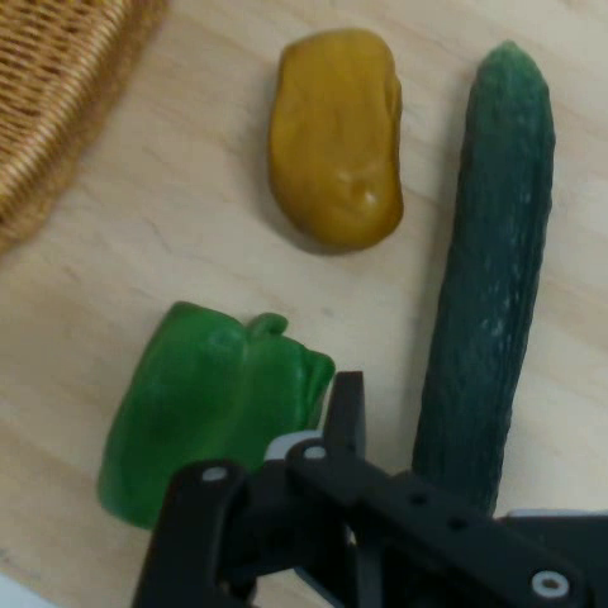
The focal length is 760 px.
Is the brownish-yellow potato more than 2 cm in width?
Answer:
yes
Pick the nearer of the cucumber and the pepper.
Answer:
the pepper
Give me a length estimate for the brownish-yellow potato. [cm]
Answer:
8.8 cm
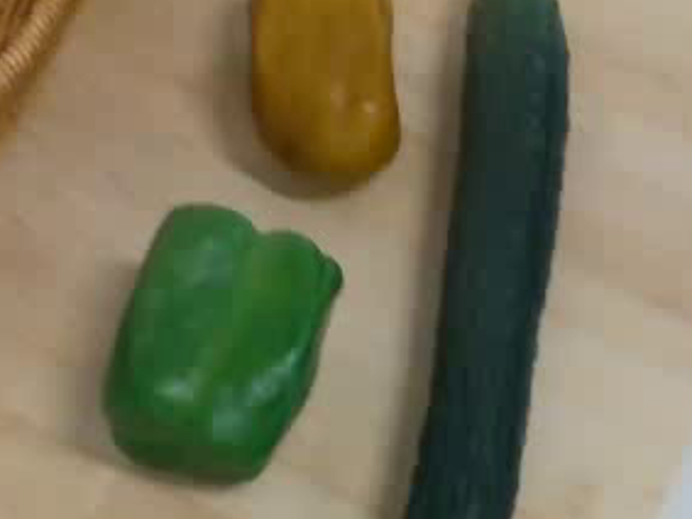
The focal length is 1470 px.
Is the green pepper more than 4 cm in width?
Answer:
yes
